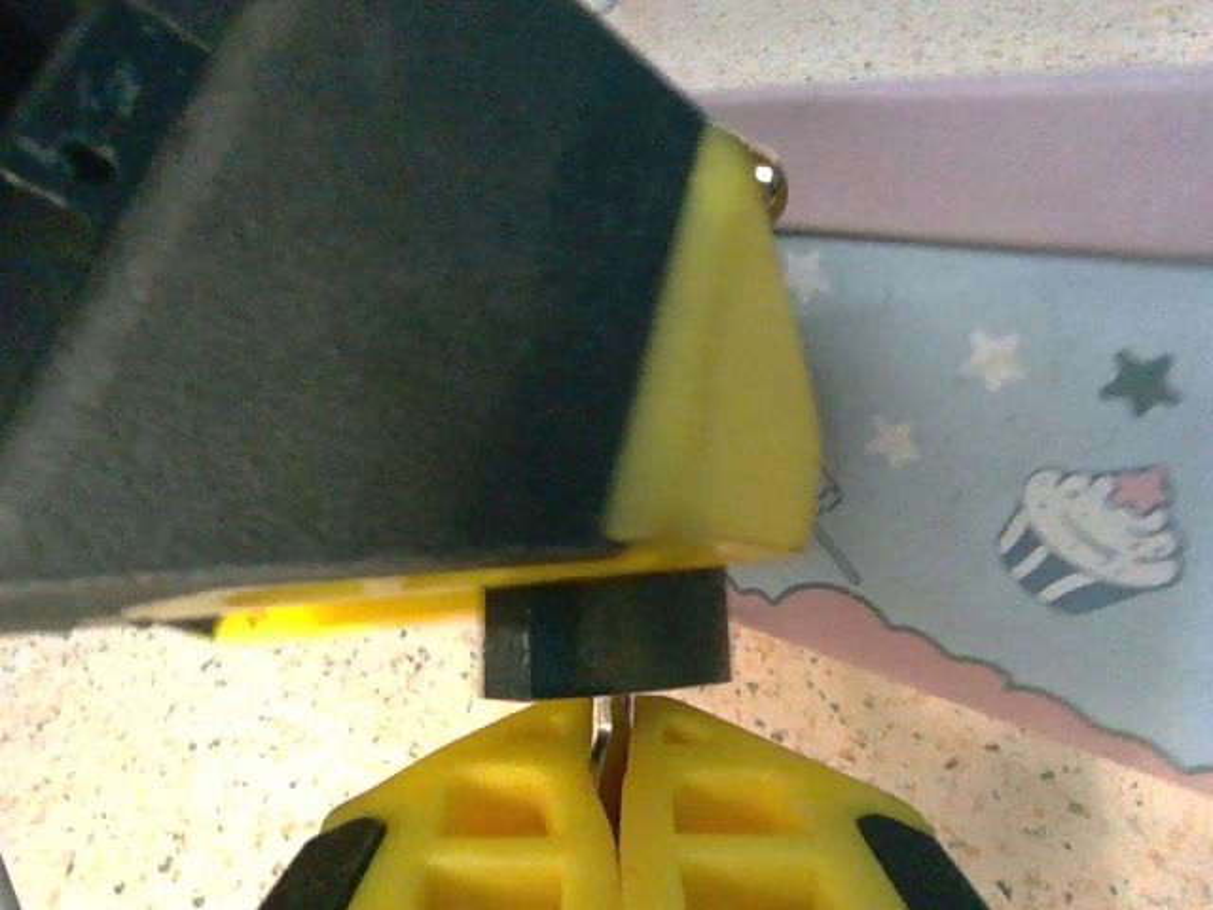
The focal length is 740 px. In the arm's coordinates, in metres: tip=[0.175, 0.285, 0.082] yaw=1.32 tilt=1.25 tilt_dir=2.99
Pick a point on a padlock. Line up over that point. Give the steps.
Padlock: pixel (607, 643)
Going straight down, the gripper lands at: (620, 738)
Offset right in the image ≈ 0.006 m
Offset up in the image ≈ 0.000 m
Image right, in the arm's axes = (cos(yaw), sin(yaw)) = (cos(1.32), sin(1.32)) = (0.248, 0.969)
Image up, in the arm's axes = (-sin(yaw), cos(yaw)) = (-0.969, 0.248)
Move = offset right × image right + offset up × image up = 0.006 × (0.248, 0.969) + 0.000 × (-0.969, 0.248) = (0.001, 0.006) m
Goal = tip + move = (0.175, 0.285) + (0.001, 0.006) = (0.176, 0.291) m
Distance to move = √(0.001² + 0.006²) = 0.006 m
Lined up before the move (within 0.02 m)? 0.006 < 0.02, so yes
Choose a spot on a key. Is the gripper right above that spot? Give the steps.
Key: pixel (605, 719)
Going straight down, the gripper lands at: (620, 738)
Offset right in the image ≈ 0.002 m
Offset up in the image ≈ -0.003 m
Image right, in the arm's axes = (cos(yaw), sin(yaw)) = (cos(1.32), sin(1.32)) = (0.248, 0.969)
Image up, in the arm's axes = (-sin(yaw), cos(yaw)) = (-0.969, 0.248)
Move = offset right × image right + offset up × image up = 0.002 × (0.248, 0.969) + (-0.003) × (-0.969, 0.248) = (0.003, 0.001) m
Goal = tip + move = (0.175, 0.285) + (0.003, 0.001) = (0.178, 0.286) m
Distance to move = √(0.003² + 0.001²) = 0.003 m
Lined up (within 0.02 m)? 0.003 < 0.02, so yes
